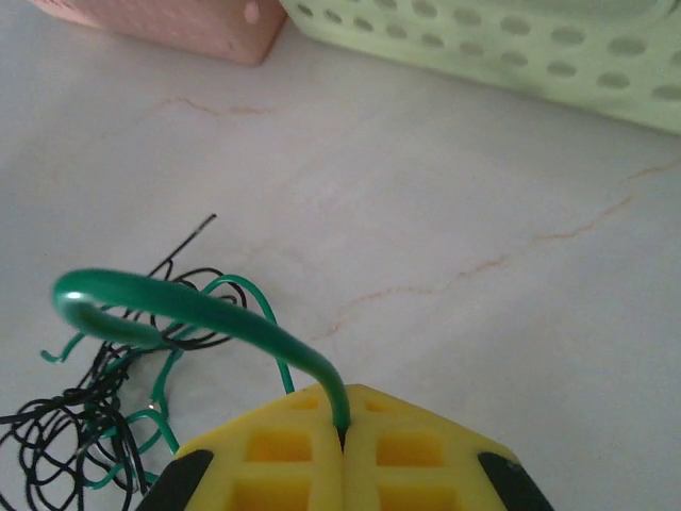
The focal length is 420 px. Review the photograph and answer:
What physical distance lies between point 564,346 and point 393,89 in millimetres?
117

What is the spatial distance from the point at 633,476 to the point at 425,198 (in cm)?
10.6

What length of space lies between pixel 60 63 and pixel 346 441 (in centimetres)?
31.4

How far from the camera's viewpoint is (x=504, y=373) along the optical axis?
0.135 meters

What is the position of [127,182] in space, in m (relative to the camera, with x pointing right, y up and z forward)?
(-0.112, 0.039, 0.221)

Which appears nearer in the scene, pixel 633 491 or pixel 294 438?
pixel 294 438

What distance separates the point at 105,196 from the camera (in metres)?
0.225

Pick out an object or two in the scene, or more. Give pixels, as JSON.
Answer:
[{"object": "green cable", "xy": [192, 309]}]

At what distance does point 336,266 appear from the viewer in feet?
0.544

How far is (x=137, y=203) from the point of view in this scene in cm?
21.5

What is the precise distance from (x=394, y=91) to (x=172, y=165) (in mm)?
116

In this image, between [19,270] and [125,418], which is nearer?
[125,418]

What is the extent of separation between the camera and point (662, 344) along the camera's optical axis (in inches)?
4.79

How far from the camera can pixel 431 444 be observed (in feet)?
0.231

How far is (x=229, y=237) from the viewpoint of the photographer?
0.188m

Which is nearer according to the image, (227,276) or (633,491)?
(633,491)

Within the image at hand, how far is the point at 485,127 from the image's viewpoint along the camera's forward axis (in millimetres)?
156

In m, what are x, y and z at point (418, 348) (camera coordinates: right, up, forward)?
(0.028, -0.033, 0.147)
